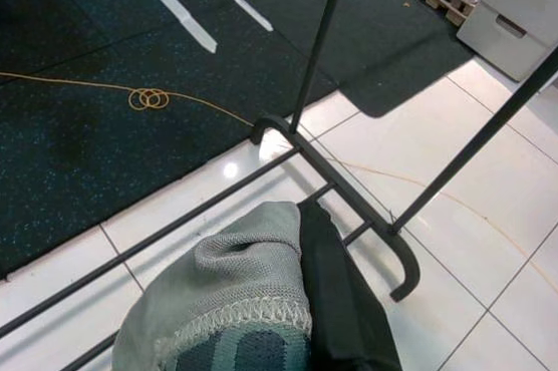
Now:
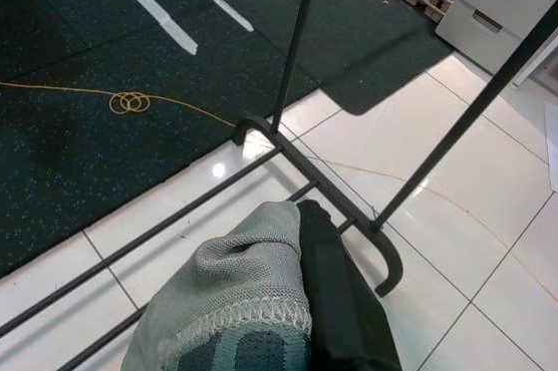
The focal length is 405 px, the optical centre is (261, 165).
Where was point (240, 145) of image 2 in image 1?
[257, 145]
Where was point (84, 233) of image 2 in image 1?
[101, 226]
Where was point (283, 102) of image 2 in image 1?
[303, 102]
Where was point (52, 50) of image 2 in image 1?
[74, 45]
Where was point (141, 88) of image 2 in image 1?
[160, 85]
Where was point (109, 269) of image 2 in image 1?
[125, 264]
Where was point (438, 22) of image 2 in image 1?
[459, 26]
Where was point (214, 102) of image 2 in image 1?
[232, 101]
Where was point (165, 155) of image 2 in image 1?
[182, 152]
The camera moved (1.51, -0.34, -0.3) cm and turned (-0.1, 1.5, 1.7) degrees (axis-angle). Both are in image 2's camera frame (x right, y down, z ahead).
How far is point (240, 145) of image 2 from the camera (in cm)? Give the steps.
Same point in image 1: (257, 145)
Lens distortion: small
Corrected for the turn = (257, 145) rotated by (0.1, -1.5, -1.7) degrees = (246, 145)
Shift in x = 246 − 240 = 6 px, too small to triangulate
Depth ≈ 98.1 cm
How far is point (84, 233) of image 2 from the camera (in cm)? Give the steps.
Same point in image 1: (101, 226)
Lens distortion: small
Corrected for the turn = (101, 226) rotated by (0.1, -1.5, -1.7) degrees = (91, 231)
Shift in x = 91 − 84 = 7 px, too small to triangulate
Depth ≈ 79.3 cm
